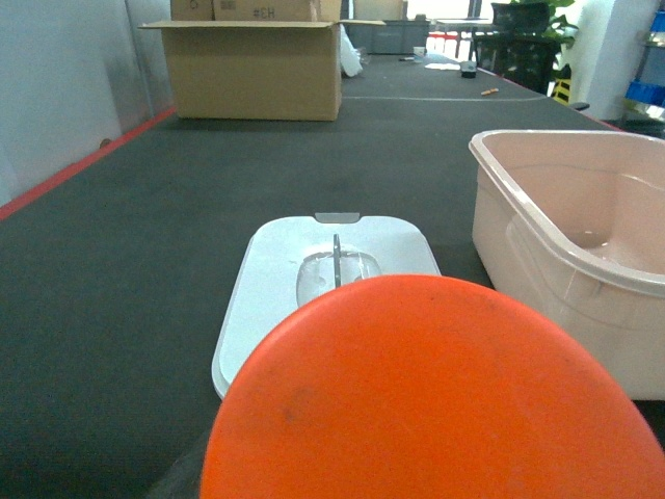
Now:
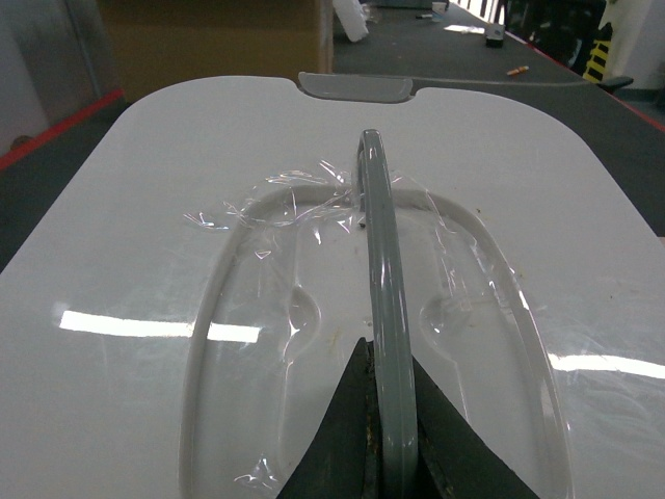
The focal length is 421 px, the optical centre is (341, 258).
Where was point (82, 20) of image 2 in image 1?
[144, 56]
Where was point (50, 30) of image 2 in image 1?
[124, 62]
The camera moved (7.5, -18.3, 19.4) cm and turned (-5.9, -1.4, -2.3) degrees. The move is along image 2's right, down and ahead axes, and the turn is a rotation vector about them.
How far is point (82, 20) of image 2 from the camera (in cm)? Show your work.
Match in image 1: (144, 56)
Lens distortion: small
Without the rotation = (144, 56) rotated by (5.9, 1.4, 2.3) degrees = (155, -6)
Parallax in x = 155 - 82 = 73 px
Pixels from centre = 155 - 341 = -186 px
Depth = (focal length * move right - pixels from centre * move ahead) / parallax = (421 * 7.5 - (-186) * 19.4) / 73 = (3157.5 - (-3608.4)) / 73 = 6765.9 / 73 = 92.7 cm
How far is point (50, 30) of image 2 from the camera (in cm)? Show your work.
Match in image 1: (124, 62)
Lens distortion: small
Without the rotation = (124, 62) rotated by (5.9, 1.4, 2.3) degrees = (134, 0)
Parallax in x = 134 - 50 = 84 px
Pixels from centre = 134 - 341 = -207 px
Depth = (focal length * move right - pixels from centre * move ahead) / parallax = (421 * 7.5 - (-207) * 19.4) / 84 = (3157.5 - (-4015.8)) / 84 = 7173.3 / 84 = 85.4 cm
